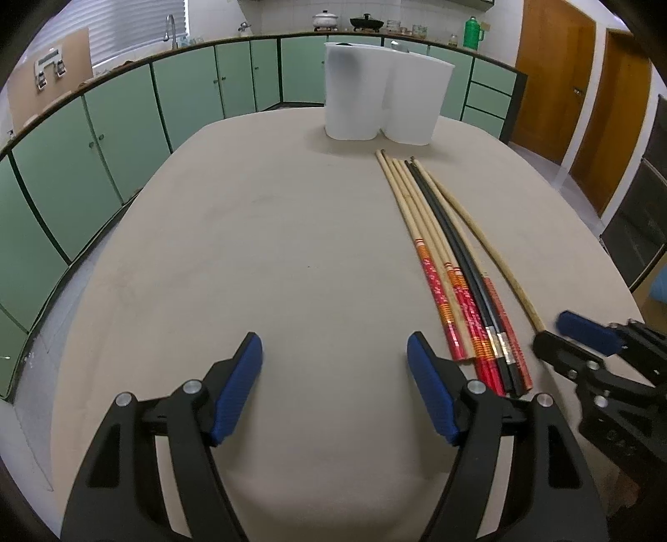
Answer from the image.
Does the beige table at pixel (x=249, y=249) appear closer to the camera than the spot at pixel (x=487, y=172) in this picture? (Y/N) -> Y
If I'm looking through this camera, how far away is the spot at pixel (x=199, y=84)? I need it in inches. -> Depth: 43.2 in.
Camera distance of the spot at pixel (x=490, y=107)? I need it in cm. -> About 147.4 cm.
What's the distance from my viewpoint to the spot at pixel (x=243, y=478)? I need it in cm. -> Around 8.0 cm.
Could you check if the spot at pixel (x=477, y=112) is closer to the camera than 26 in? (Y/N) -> N
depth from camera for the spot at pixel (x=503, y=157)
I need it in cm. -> 30.4 cm from the camera.
